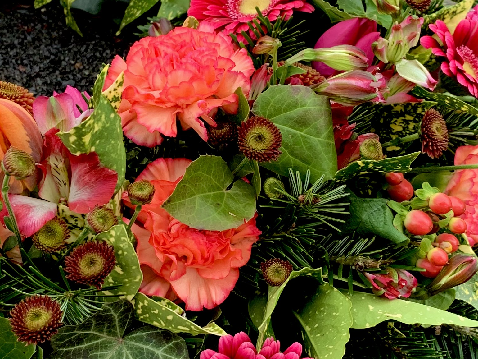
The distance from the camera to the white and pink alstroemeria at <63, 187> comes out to 0.621 m.
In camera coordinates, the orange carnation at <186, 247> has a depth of 0.615 m.
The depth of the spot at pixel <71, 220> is 0.620 m.
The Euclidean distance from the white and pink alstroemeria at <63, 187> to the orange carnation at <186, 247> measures 0.070 m.
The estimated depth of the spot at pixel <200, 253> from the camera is 0.615 m.
